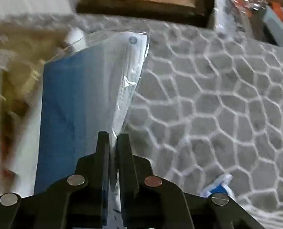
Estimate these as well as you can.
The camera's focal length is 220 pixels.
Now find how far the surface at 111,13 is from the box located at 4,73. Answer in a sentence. A string stretched from the box located at 4,73 to the surface at 111,13 would measure 49.4cm.
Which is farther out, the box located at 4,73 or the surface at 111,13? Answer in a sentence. Of the box located at 4,73 and the surface at 111,13, the camera is farther from the surface at 111,13.
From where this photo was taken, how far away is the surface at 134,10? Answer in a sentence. Seen from the camera, the surface at 134,10 lies at a depth of 58.9cm.
